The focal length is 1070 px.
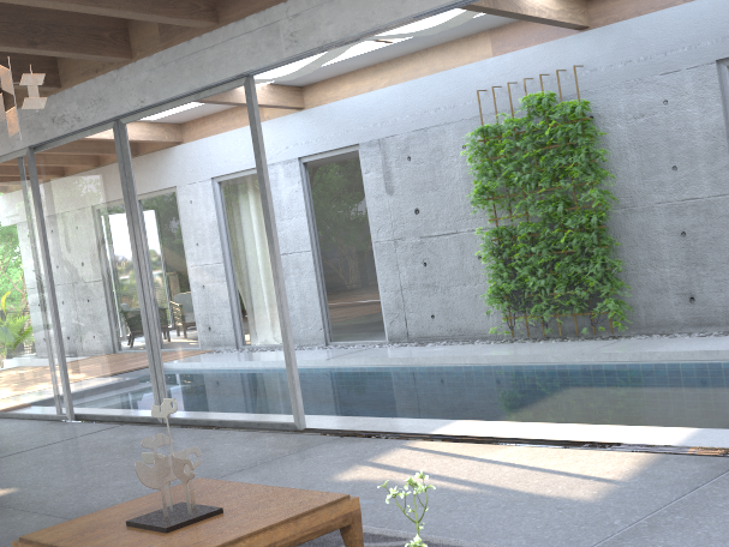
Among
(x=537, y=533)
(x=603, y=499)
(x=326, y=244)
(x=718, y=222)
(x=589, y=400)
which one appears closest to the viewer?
(x=537, y=533)

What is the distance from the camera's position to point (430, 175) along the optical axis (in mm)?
12285

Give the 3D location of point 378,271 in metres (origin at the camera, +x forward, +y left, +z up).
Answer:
(13.04, -0.17, 0.02)

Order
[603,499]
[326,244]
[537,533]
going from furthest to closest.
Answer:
[326,244] > [603,499] > [537,533]

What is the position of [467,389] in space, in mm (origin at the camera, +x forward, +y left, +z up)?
(9373, -894, -1009)

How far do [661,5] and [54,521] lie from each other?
7303 millimetres

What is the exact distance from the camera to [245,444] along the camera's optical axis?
7.88 metres

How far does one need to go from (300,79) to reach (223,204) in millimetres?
5163

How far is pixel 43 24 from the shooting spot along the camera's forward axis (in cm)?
816

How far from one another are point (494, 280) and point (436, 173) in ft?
4.93

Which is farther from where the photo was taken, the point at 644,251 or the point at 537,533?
the point at 644,251

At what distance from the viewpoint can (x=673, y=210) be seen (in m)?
10.3

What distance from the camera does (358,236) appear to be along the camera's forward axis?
13304 mm

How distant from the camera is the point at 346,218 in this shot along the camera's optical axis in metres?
13.4

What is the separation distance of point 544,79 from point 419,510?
6675 mm

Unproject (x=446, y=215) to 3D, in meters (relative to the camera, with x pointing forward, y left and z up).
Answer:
(12.21, -0.92, 0.66)

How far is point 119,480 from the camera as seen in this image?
719cm

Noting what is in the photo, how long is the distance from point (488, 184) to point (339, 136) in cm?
253

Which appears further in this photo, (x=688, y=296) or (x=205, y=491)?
(x=688, y=296)

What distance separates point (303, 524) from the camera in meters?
4.29

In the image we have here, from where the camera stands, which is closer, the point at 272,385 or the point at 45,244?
the point at 272,385

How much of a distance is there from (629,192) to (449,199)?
2242 millimetres

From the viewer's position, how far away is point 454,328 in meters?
12.3
